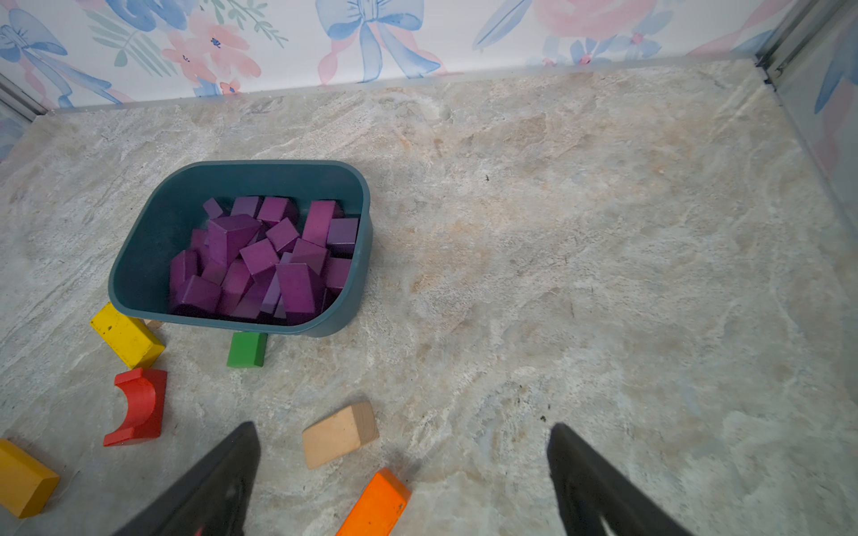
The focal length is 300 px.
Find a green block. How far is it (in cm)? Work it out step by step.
Position in the image: (246, 348)
Edge pixels: (230, 347), (264, 353)
Size in the image = sqrt((264 - 230)^2 + (353 - 347)^2) = 35 px
True size: about 3.4 cm
Distance from the camera = focal length * true size / size in the image = 300 * 3.4 / 35 = 29.1 cm
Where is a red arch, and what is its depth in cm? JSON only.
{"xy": [137, 405], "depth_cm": 29.3}
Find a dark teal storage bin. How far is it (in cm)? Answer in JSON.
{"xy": [139, 240], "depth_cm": 31.1}
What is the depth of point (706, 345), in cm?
26.2
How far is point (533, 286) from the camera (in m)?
0.303
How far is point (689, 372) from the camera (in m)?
0.256
